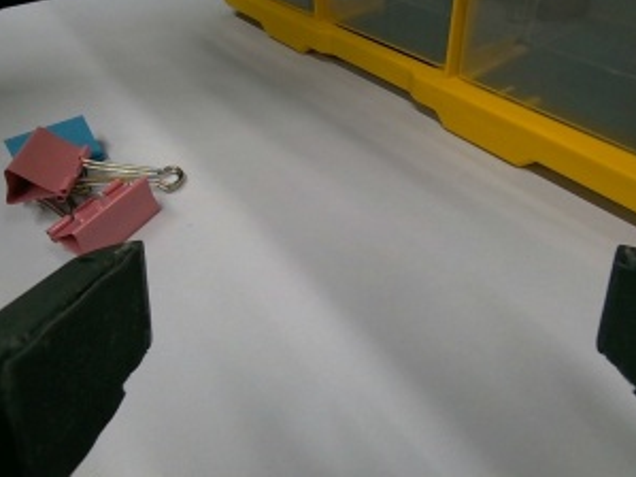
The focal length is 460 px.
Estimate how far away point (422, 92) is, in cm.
26.2
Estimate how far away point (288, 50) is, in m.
0.35
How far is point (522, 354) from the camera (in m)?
0.16
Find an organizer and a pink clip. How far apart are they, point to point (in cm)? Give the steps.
Organizer: at (592, 67), depth ≈ 19.4 cm
Pink clip: at (109, 216), depth ≈ 20.4 cm
Gap across the image ≈ 21.8 cm
Depth gap = 20.4 - 19.4 = 1.0 cm
Total distance = sqrt(gap across the image^2 + depth gap^2) = sqrt(21.8^2 + 1.0^2) = 21.8 cm
